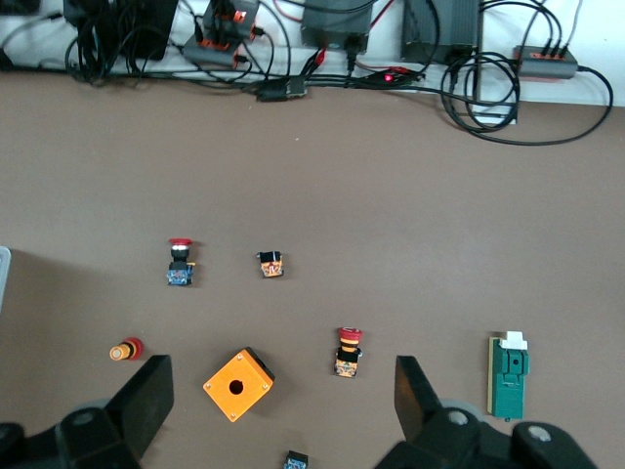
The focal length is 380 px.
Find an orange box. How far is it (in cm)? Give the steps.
Position in the image: (237, 386)
Opposite edges: (217, 404), (263, 363)
Span in the image = √((263 - 217)² + (404 - 363)²) = 62 px
True span ≈ 8.9 cm
Distance from the camera = focal length · true span / span in the image = 380 · 8.9 / 62 = 54.5 cm
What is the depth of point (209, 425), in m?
0.626
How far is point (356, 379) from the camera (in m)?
0.625
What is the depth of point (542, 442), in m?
0.093
